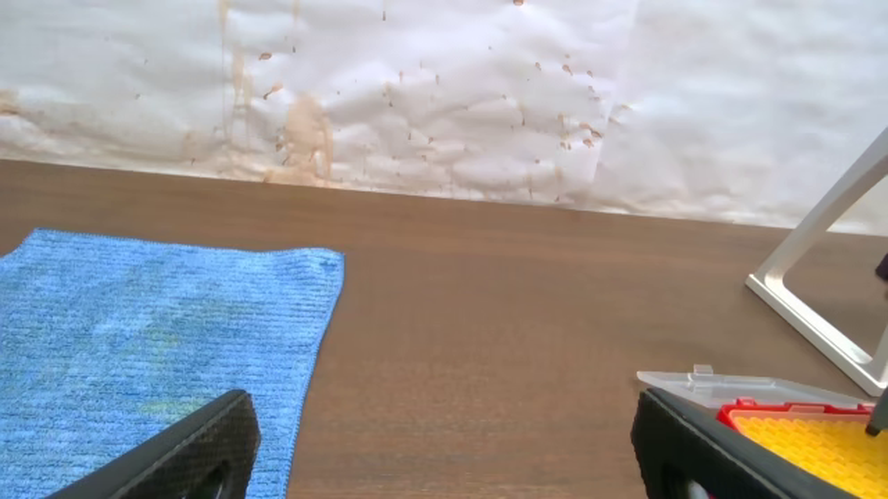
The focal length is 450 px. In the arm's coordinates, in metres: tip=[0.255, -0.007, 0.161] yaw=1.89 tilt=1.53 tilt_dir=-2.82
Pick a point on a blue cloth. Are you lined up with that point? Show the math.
Blue cloth: at (149, 325)
Where the gripper would land if lowered vertically: below the picture
Gap right in the picture ≈ -0.211 m
Gap up in the picture ≈ 0.187 m
Picture right, in the arm's axes = (cos(yaw), sin(yaw)) = (cos(1.89), sin(1.89)) = (-0.314, 0.949)
Picture up, in the arm's axes = (-sin(yaw), cos(yaw)) = (-0.949, -0.314)
Move = gap right × picture right + gap up × picture up = -0.211 × (-0.314, 0.949) + 0.187 × (-0.949, -0.314) = (-0.111, -0.259) m
New position = tip + move = (0.255, -0.007) + (-0.111, -0.259) = (0.144, -0.266) m
Length of the move = √((-0.111)² + (-0.259)²) = 0.282 m
Lined up (within 0.02 m)? 0.282 ≥ 0.02, so no
